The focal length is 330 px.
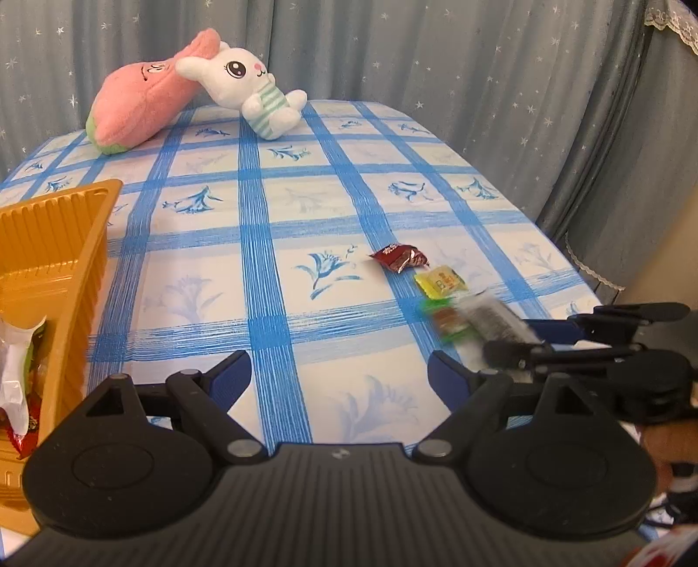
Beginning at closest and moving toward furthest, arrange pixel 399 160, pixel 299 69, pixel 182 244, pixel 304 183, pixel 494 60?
pixel 182 244 < pixel 304 183 < pixel 399 160 < pixel 299 69 < pixel 494 60

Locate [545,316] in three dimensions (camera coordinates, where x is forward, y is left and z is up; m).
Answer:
(0.259, -0.193, -0.038)

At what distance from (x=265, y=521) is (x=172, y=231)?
0.293 metres

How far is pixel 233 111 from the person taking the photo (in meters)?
0.540

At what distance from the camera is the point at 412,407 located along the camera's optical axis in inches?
7.56

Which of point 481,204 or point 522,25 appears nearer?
point 481,204

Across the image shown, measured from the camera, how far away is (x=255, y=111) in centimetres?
38.5

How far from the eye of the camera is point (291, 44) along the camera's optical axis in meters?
0.551

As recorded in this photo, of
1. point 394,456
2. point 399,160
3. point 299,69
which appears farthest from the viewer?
point 299,69

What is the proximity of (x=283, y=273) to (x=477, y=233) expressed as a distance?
218mm

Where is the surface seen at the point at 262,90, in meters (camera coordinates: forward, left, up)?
(0.387, 0.107, 0.255)

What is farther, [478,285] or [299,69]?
[299,69]

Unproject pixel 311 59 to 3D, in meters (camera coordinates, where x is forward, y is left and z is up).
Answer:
(0.570, 0.060, 0.451)

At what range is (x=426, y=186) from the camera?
38.9cm

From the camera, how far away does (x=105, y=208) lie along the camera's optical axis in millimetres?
198

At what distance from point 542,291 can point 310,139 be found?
1.233ft

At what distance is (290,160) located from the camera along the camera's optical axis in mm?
399

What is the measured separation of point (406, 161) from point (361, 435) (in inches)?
14.72

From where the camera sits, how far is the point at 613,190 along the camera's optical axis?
0.815 metres

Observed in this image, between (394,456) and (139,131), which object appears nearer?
(394,456)

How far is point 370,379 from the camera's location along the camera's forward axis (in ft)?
0.670

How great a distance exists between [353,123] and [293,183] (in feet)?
0.814

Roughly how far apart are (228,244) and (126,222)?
124 mm
